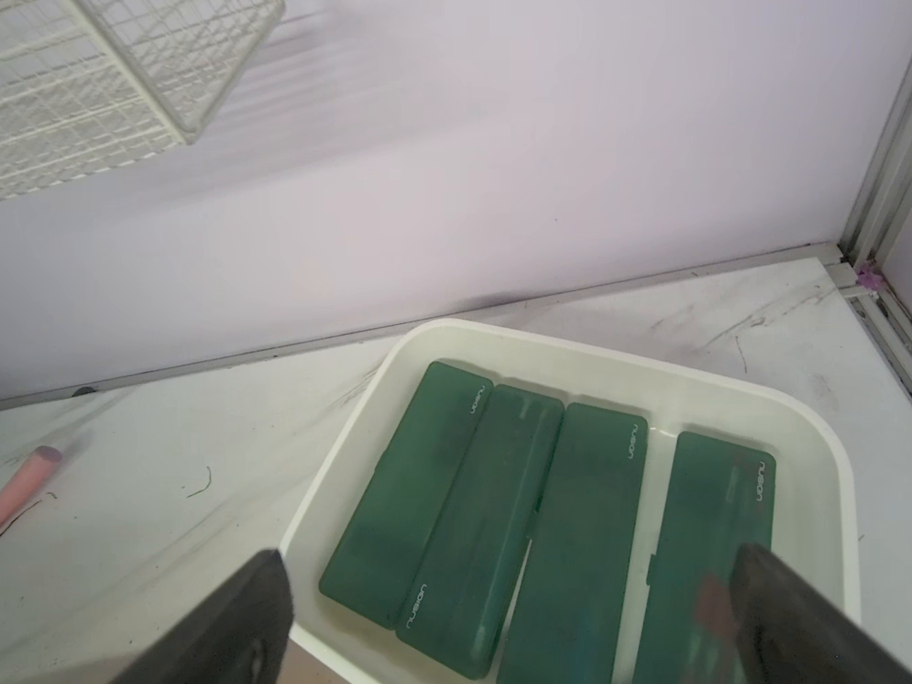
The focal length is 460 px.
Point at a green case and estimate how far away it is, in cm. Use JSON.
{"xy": [554, 676], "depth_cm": 29.3}
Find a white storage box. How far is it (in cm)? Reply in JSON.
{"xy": [682, 398], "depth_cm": 35.9}
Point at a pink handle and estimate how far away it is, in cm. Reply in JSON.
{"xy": [41, 461], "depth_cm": 49.6}
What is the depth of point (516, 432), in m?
0.40
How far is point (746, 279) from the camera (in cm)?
46.6
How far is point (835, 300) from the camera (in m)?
0.43
